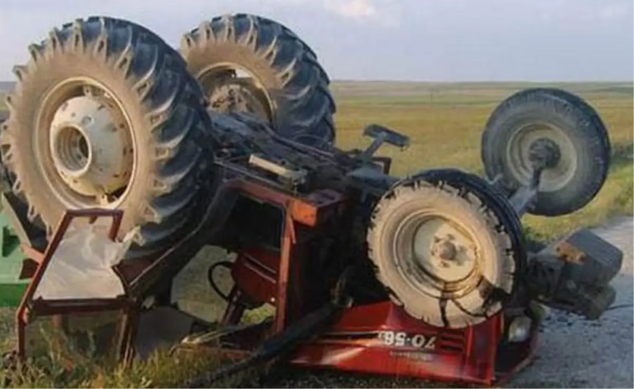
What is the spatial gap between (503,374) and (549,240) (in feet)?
17.0

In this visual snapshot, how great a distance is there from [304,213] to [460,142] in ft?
107

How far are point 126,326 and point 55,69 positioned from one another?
152cm

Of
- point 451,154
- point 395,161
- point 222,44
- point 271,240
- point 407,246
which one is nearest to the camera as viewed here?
point 407,246

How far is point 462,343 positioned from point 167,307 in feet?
5.88

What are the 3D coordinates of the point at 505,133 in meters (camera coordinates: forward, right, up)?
(7.32, 1.29, 0.42)

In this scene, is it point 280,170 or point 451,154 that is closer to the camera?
point 280,170

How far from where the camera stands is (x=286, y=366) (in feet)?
21.3

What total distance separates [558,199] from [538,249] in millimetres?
692

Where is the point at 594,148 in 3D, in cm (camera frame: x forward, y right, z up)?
(698, 181, 30)

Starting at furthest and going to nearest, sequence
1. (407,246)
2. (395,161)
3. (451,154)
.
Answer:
(451,154) → (395,161) → (407,246)

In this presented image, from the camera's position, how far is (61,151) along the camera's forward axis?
20.2 ft

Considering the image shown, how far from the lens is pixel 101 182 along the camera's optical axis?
594 centimetres

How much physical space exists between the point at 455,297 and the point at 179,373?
66.8 inches

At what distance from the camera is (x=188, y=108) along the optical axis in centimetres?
573

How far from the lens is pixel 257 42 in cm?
757

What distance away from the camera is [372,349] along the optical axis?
5.88 meters

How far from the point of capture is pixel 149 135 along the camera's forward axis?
18.7 ft

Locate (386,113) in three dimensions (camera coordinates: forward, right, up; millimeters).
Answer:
(76000, 4935, 5724)

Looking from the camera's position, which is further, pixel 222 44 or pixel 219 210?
pixel 222 44

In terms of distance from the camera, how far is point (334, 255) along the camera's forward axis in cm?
639

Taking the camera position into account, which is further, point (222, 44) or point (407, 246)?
point (222, 44)

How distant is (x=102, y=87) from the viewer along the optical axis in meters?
5.93
